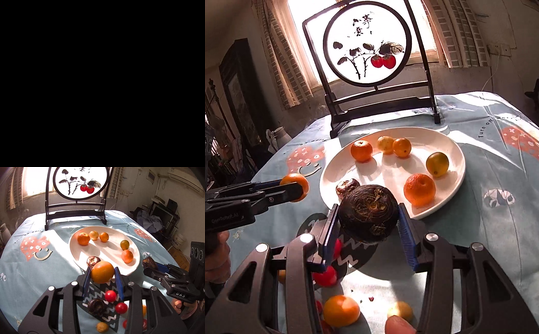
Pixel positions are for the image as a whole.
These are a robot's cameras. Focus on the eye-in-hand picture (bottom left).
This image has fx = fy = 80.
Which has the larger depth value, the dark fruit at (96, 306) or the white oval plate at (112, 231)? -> The white oval plate
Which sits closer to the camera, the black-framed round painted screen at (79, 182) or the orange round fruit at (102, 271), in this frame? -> The orange round fruit
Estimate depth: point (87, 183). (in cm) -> 31 cm
